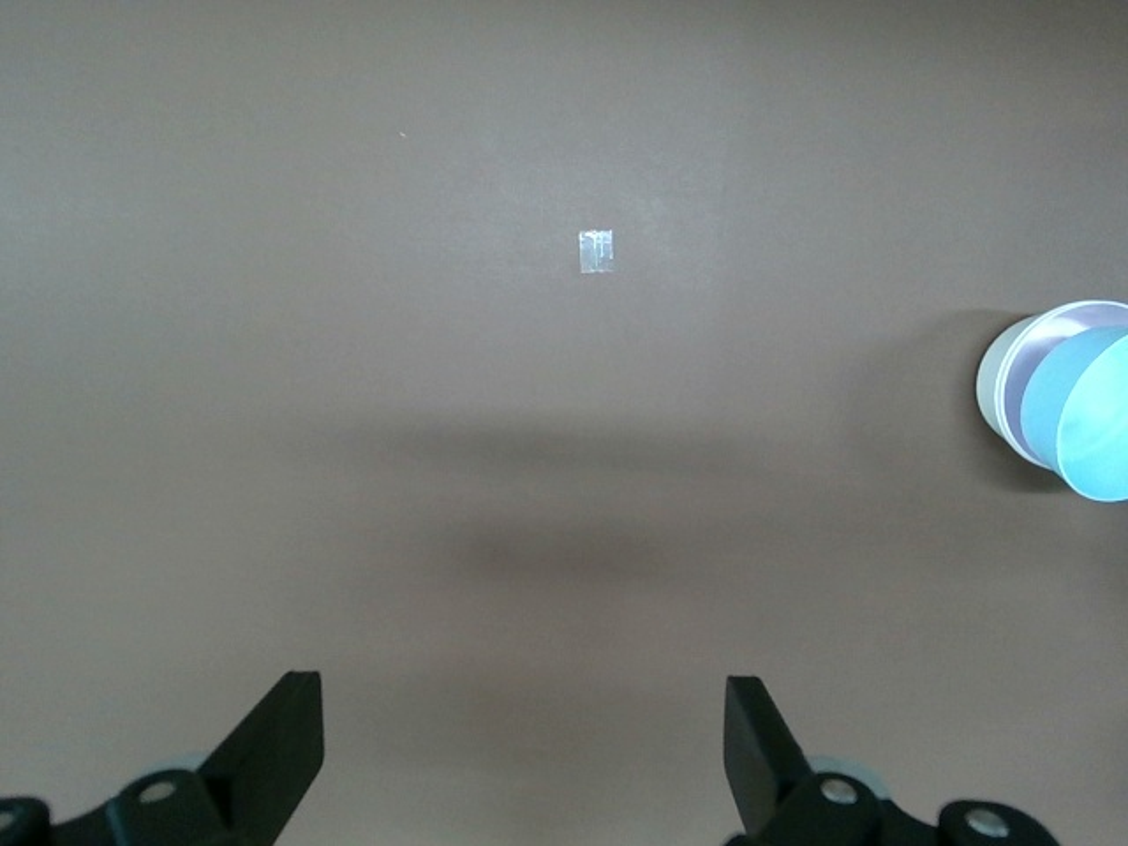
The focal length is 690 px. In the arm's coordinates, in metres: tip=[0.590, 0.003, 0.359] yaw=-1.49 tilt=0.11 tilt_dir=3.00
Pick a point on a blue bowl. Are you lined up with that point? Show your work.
Blue bowl: at (1076, 400)
Where the gripper would land: (568, 416)
Offset right in the picture ≈ 0.311 m
Offset up in the picture ≈ 0.024 m
Picture right, in the arm's axes = (cos(yaw), sin(yaw)) = (cos(-1.49), sin(-1.49)) = (0.081, -0.997)
Picture up, in the arm's axes = (-sin(yaw), cos(yaw)) = (0.997, 0.081)
Move = offset right × picture right + offset up × picture up = 0.311 × (0.081, -0.997) + 0.024 × (0.997, 0.081) = (0.049, -0.308) m
Goal = tip + move = (0.590, 0.003) + (0.049, -0.308) = (0.639, -0.305) m
Length of the move = √(0.049² + (-0.308)²) = 0.312 m
Lined up (within 0.02 m)? 0.312 ≥ 0.02, so no
